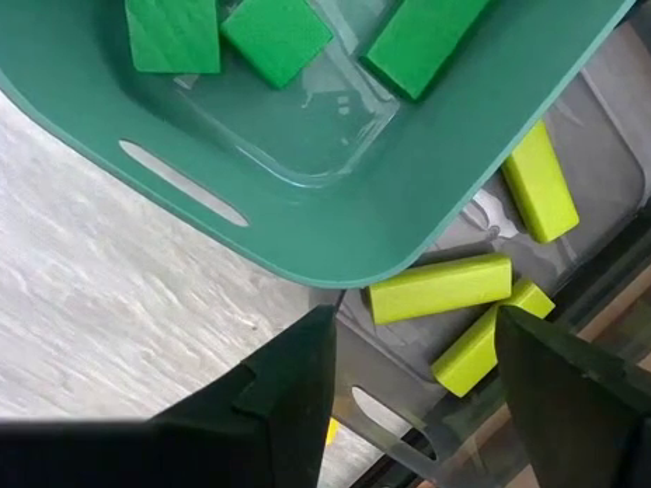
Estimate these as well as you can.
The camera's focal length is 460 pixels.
In the photo, the grey tray at <619, 168> is found to the right of the gripper.
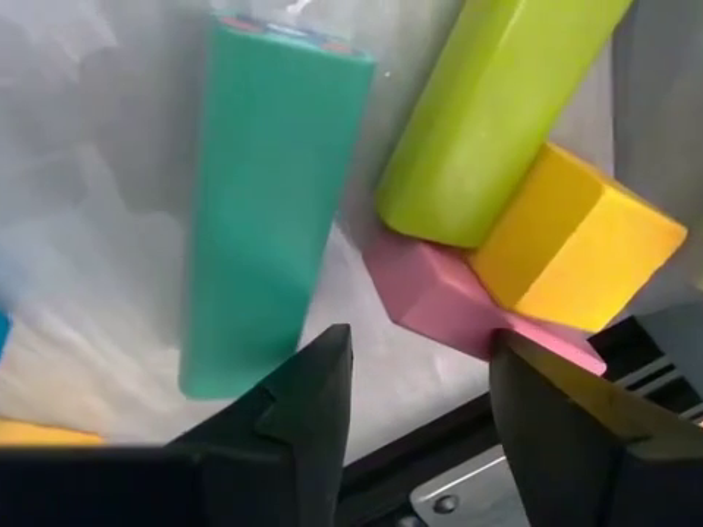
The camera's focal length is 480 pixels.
In the photo, the lime block at <492, 119> is found to the right of the gripper.
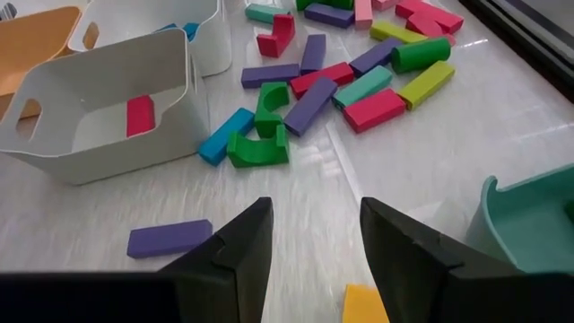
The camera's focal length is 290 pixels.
In the photo, the purple block at <169, 240> is found to the left of the gripper.
